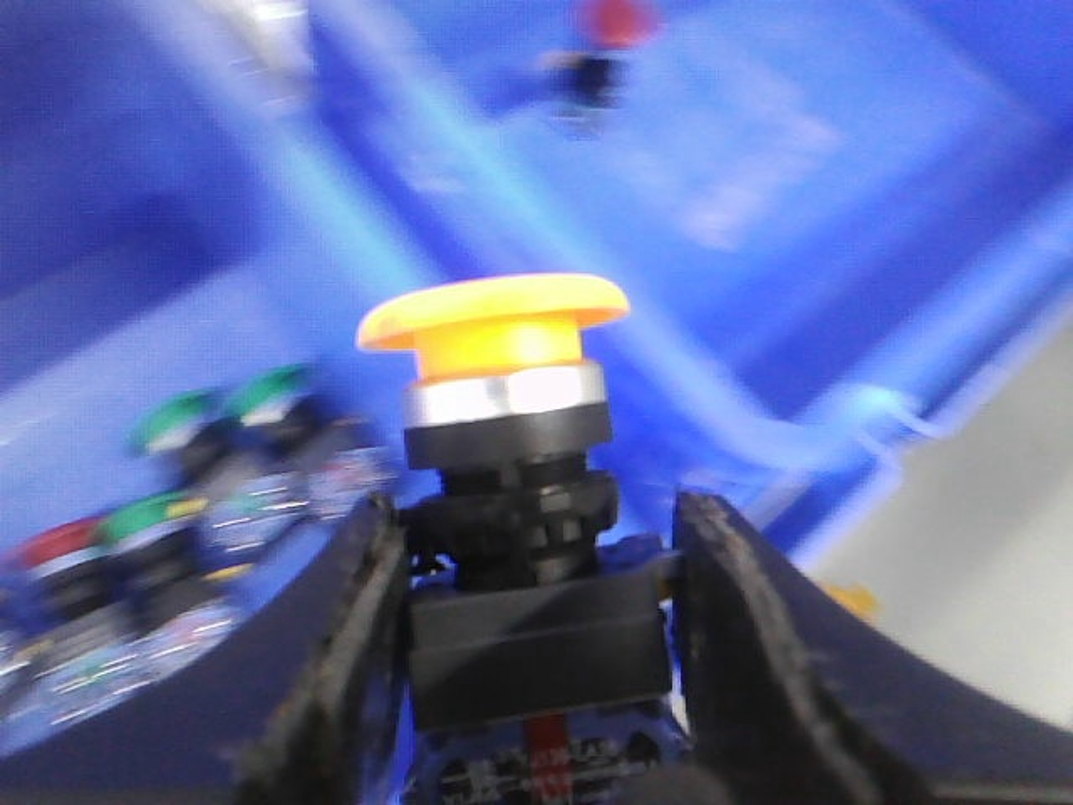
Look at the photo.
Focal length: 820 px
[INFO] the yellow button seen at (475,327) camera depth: 10 cm
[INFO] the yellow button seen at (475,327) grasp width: 1 cm
